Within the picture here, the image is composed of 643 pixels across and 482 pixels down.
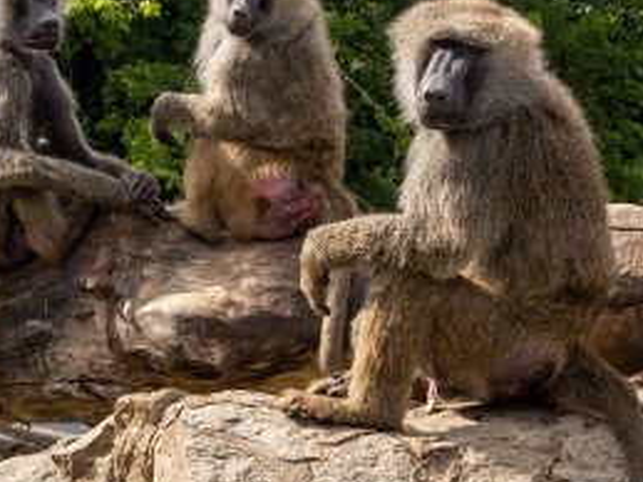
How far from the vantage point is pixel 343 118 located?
8.29 meters

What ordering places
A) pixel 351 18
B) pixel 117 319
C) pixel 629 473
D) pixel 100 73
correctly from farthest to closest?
pixel 100 73 → pixel 351 18 → pixel 117 319 → pixel 629 473

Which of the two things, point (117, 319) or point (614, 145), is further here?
point (614, 145)

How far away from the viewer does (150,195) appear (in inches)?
320

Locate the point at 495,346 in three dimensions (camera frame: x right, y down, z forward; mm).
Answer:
(508, 310, 6613)

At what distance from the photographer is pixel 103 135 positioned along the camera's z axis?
17883 mm

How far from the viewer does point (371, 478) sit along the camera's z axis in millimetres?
6441

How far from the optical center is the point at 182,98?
8.24 metres

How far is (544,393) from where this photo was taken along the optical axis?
682cm

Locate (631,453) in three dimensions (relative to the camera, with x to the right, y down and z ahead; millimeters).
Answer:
(892, 612, 6519)

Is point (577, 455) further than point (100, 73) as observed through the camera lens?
No

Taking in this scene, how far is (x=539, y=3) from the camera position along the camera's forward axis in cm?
1696

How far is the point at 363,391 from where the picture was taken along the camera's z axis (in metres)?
6.60

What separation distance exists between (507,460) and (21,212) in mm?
2373

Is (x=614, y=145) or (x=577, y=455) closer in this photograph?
(x=577, y=455)

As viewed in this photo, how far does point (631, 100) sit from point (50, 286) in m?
11.4

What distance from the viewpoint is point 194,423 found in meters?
6.58

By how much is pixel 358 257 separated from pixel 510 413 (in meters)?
0.67

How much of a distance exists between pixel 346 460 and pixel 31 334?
6.58 ft

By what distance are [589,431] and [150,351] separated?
5.99ft

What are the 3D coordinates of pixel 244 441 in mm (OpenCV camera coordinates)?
(-224, 583, 6527)

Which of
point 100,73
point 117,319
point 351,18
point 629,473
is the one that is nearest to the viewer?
point 629,473

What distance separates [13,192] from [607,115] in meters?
10.5
